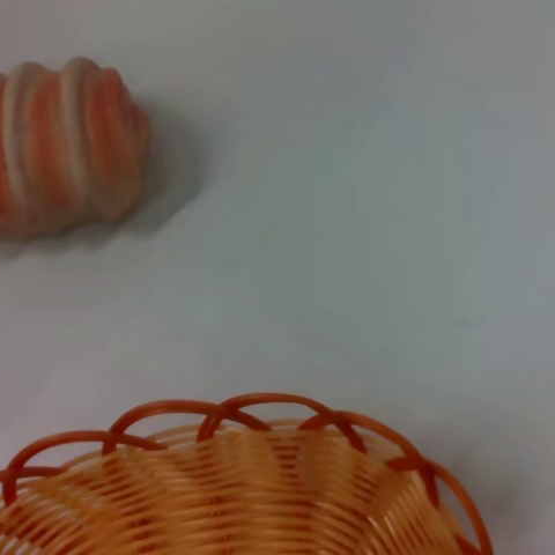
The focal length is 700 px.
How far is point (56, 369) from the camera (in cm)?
25.3
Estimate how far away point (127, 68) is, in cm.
29.6
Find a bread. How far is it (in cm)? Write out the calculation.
Pixel: (36, 146)
Edge pixels: (47, 68), (47, 234)
Apparent span = 234 - 68 = 166 px
True span ≈ 6.0 cm
Distance from the camera = focal length · true span / apparent span = 700 · 6.0 / 166 = 25.3 cm
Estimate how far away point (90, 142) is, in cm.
24.5
